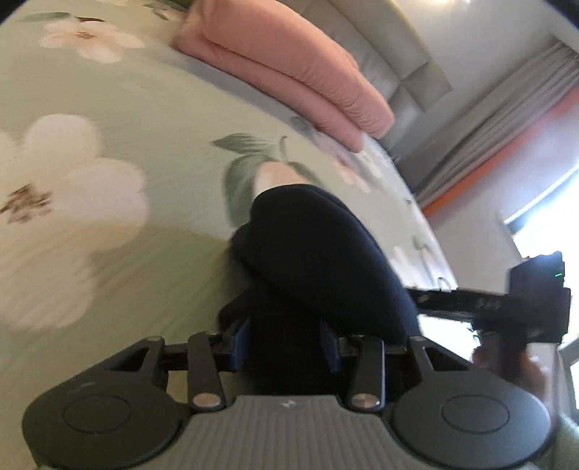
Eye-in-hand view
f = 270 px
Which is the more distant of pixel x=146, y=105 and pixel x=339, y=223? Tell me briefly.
I'd go with pixel x=146, y=105.

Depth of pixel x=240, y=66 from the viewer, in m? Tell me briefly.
0.460m.

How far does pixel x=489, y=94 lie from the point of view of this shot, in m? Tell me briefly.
It's roughly 1.246m from the lens.

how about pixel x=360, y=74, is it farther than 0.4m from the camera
Yes.

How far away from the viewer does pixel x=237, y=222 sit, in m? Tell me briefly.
Pixel x=237, y=222 sits about 0.254m away.

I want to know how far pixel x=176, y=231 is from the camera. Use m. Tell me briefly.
Somewhere near 0.200m.

